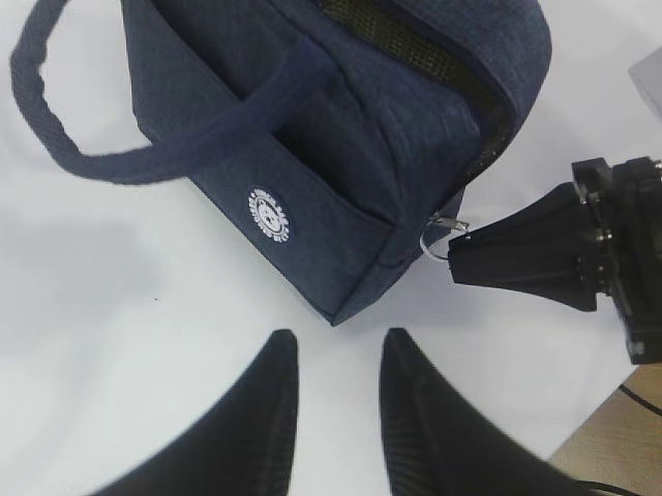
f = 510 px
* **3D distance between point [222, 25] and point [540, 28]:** 14.1 cm.
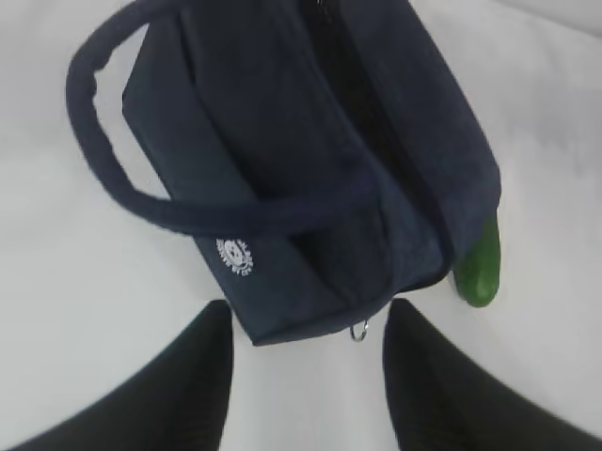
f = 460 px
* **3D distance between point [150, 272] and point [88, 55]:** 17.9 cm.
